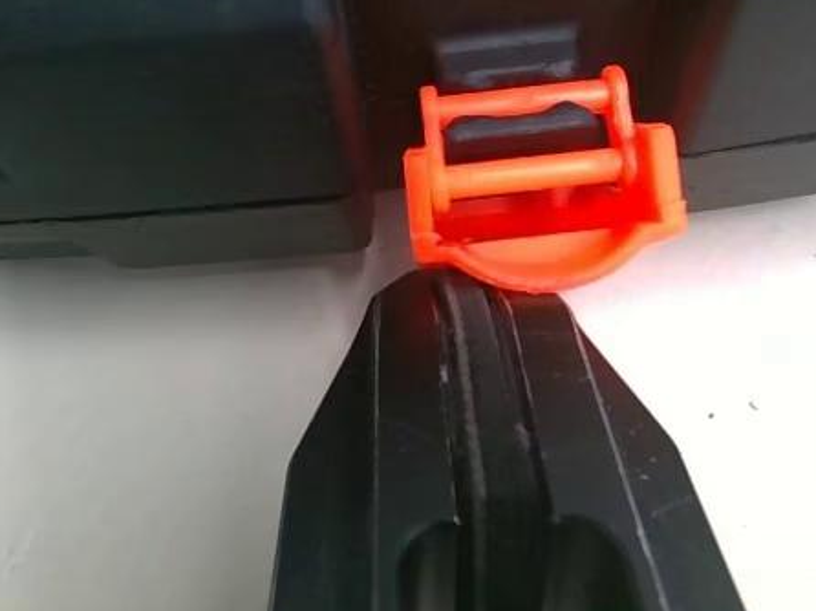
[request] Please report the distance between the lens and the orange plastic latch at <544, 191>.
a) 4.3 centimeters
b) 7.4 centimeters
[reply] b
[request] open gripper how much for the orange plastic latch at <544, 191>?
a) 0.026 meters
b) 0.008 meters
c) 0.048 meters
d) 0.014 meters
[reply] a
